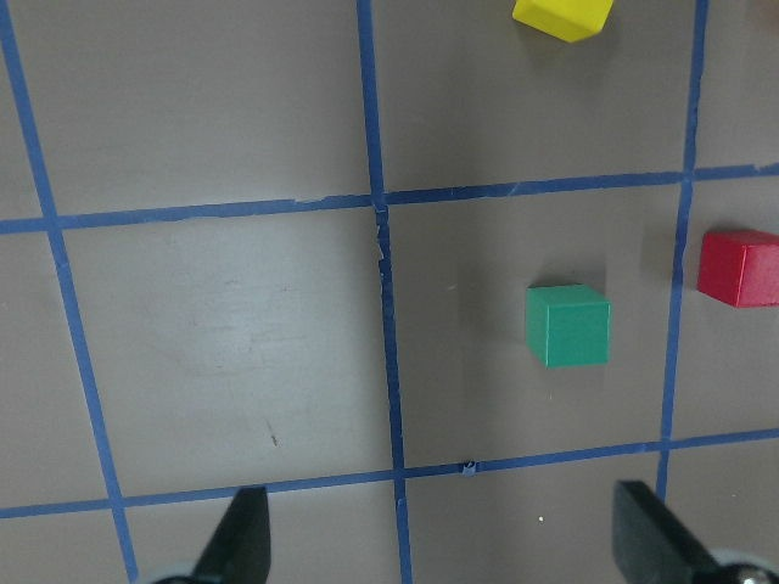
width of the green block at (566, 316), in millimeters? 62
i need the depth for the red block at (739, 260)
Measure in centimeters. 41.3
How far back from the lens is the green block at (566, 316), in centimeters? 40.9
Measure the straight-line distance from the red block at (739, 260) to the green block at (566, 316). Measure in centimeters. 13.5
